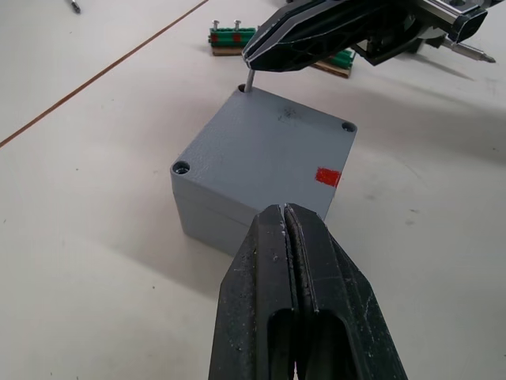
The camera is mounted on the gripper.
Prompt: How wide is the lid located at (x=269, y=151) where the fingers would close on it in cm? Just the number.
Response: 7

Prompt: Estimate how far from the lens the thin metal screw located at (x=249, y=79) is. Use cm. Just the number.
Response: 17

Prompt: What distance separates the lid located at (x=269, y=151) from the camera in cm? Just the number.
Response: 15

